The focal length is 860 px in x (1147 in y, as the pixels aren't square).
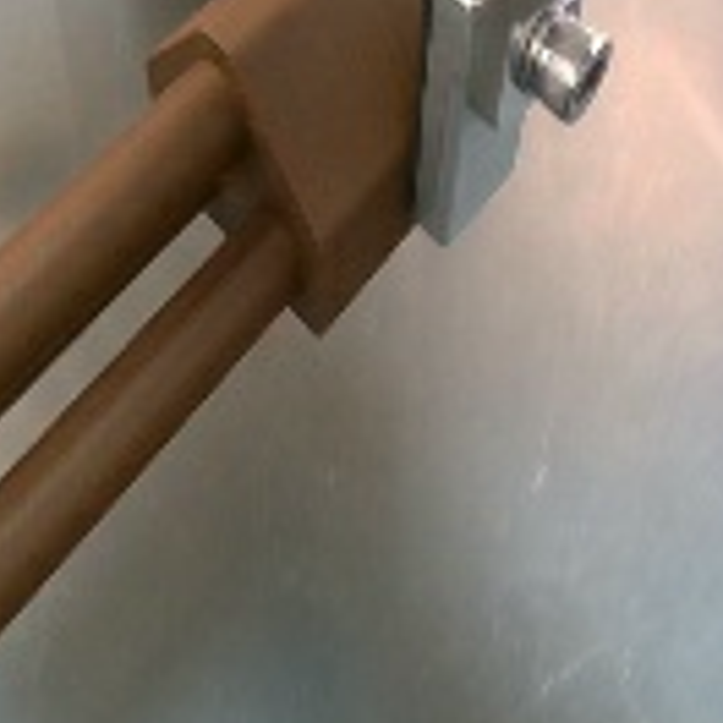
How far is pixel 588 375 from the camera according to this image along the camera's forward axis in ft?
0.638

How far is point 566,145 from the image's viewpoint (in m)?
0.220

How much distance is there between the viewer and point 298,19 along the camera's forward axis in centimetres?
11.3

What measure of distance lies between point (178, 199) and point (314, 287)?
0.077 feet

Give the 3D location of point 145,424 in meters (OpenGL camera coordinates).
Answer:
(-0.029, -0.006, -0.114)

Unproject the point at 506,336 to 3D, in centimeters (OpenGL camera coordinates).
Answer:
(3.3, 0.5, -19.8)

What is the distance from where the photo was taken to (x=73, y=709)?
0.538ft

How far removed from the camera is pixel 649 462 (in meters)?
0.186

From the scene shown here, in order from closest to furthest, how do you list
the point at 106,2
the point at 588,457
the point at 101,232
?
1. the point at 101,232
2. the point at 588,457
3. the point at 106,2

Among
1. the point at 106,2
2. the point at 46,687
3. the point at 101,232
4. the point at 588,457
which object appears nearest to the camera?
the point at 101,232

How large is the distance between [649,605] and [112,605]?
106 mm

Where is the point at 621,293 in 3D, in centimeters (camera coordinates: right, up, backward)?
(6.1, 1.2, -20.3)

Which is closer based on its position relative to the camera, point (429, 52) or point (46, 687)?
point (429, 52)

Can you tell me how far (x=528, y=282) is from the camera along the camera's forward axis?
0.204 metres

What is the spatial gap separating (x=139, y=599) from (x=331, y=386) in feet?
0.173

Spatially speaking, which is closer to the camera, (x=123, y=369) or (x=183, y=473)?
(x=123, y=369)

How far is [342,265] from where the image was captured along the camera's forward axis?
4.89 inches

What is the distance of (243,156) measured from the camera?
0.388 feet

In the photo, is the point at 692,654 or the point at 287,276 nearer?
the point at 287,276

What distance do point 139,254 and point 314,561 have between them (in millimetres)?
81

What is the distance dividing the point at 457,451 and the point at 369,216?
2.84 inches

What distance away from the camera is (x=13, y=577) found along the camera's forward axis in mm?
106

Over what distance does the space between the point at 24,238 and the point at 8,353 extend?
1.1 cm
